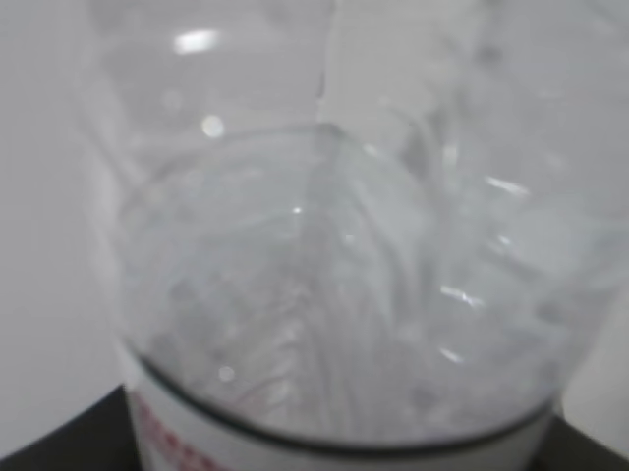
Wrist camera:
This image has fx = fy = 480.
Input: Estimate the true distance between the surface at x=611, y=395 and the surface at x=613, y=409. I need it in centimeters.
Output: 0.5 centimeters
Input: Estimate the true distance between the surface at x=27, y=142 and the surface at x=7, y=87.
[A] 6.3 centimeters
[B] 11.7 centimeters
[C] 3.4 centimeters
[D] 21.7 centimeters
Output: C
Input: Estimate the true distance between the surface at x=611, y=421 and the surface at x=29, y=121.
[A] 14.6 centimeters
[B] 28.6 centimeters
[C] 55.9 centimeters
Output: B
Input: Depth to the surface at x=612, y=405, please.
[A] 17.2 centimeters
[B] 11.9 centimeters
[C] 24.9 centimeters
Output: A
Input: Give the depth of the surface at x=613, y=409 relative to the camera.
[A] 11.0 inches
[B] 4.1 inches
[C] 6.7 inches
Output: C
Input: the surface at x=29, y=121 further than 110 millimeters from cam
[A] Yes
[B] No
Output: A
